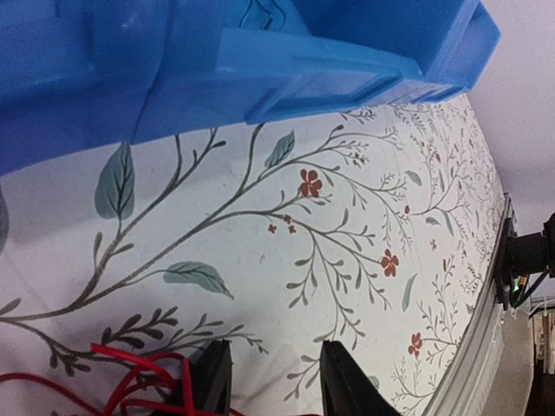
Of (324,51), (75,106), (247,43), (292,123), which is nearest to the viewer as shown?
(75,106)

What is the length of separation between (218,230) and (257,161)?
0.119 ft

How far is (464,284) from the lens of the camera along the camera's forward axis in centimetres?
23.6

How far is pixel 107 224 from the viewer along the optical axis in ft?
0.282

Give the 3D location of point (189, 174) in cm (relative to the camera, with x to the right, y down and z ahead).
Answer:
(-3.2, -1.1, 10.8)

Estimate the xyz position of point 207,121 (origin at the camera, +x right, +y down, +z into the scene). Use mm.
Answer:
(-20, -25, 85)

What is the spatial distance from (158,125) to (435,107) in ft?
1.090

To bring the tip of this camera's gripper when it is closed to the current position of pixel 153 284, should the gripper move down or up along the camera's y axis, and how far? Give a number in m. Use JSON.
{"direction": "up", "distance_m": 0.025}

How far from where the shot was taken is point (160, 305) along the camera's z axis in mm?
90

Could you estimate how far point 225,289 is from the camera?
10.5cm

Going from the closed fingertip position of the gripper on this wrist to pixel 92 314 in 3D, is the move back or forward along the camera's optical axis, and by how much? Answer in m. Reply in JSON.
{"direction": "back", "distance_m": 0.018}

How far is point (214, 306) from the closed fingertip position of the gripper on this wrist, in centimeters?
2.8

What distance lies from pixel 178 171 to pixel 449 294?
229mm

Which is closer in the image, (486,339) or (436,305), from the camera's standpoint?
(436,305)

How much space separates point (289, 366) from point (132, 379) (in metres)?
0.064

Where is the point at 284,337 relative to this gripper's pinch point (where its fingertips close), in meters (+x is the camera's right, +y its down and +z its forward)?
(0.004, 0.003, 0.020)

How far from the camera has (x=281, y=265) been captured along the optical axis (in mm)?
122

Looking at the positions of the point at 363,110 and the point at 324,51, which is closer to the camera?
the point at 324,51

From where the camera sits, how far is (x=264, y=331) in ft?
0.359

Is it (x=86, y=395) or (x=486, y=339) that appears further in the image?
(x=486, y=339)

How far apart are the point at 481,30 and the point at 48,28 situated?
316mm

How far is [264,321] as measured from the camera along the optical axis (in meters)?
0.111

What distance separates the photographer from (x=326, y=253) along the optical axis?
0.454 ft

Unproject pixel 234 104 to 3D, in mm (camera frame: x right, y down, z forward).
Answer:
(-11, -28, 80)

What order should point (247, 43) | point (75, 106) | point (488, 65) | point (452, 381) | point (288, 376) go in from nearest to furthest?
point (75, 106)
point (247, 43)
point (288, 376)
point (452, 381)
point (488, 65)

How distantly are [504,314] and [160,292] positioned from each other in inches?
17.45

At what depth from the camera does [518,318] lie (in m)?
0.378
